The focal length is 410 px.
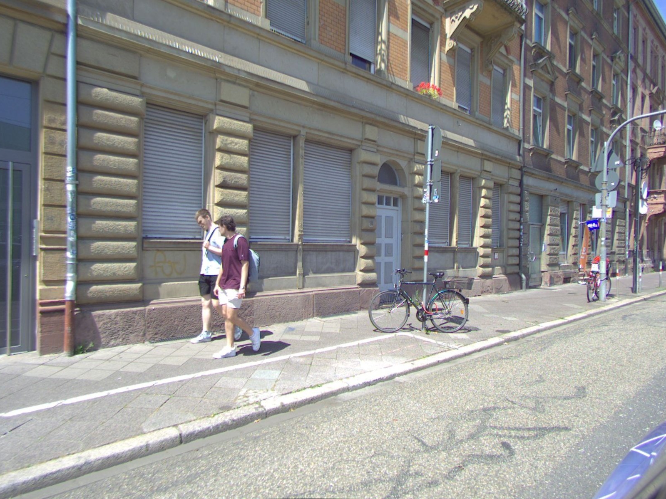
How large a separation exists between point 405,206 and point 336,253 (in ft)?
8.60

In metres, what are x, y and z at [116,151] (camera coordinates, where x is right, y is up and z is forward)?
(-2.97, 1.29, 5.52)

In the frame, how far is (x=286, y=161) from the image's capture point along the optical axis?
7.79m

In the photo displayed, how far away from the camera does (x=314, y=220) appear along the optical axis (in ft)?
27.4

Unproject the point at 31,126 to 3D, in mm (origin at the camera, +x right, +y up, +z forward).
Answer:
(-3826, 1499, 5032)

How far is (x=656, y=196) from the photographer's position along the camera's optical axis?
85.4 feet

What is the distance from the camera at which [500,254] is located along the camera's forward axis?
44.1 ft

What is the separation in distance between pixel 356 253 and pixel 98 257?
5052 millimetres

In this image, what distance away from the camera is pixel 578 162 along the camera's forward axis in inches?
691

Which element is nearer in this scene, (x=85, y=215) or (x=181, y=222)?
(x=85, y=215)

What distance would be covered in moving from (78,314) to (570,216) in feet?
60.2

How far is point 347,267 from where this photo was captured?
344 inches

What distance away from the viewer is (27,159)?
16.4 ft

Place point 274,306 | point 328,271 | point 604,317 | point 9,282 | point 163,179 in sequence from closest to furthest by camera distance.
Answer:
1. point 9,282
2. point 163,179
3. point 274,306
4. point 328,271
5. point 604,317

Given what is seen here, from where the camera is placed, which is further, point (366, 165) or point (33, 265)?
point (366, 165)

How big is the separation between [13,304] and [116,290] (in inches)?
46.2

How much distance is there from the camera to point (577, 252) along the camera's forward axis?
1777cm

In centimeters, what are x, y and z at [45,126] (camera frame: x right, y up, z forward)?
(-358, 148, 495)

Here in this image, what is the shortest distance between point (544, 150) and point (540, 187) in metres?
1.30

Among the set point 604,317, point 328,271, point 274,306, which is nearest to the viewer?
point 274,306

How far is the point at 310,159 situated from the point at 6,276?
208 inches

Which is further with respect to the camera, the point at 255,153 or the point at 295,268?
the point at 295,268

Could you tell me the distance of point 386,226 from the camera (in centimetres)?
996
